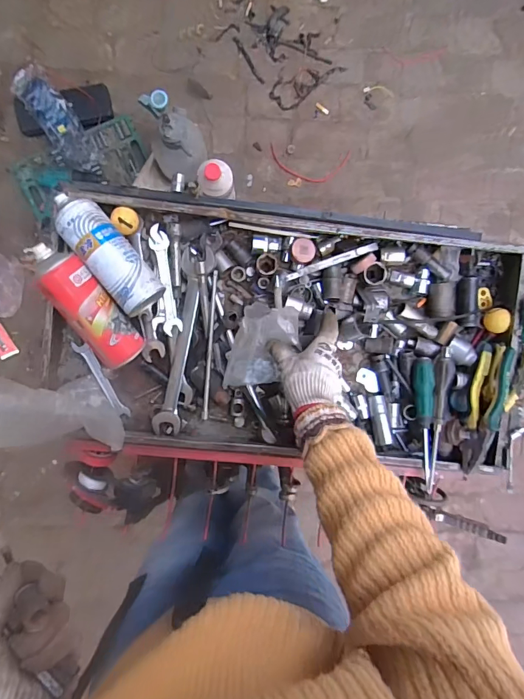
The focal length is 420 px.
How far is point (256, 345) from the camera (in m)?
0.586
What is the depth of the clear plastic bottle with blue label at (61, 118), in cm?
124.2
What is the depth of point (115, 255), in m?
0.540
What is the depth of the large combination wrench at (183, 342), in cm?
62.5
